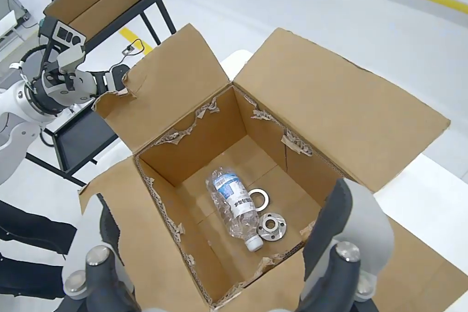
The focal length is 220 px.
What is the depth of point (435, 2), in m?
1.409
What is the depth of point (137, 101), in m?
0.403
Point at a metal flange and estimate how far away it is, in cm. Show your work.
Position in the image: (272, 227)
Opposite edges: (259, 224), (285, 230)
Apparent span = sqrt((285 - 259)^2 + (230 - 224)^2) = 27 px
Actual span: about 5.2 cm
Distance from the camera = focal length * actual span / apparent span = 220 * 5.2 / 27 = 42.4 cm
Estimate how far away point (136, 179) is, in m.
0.371
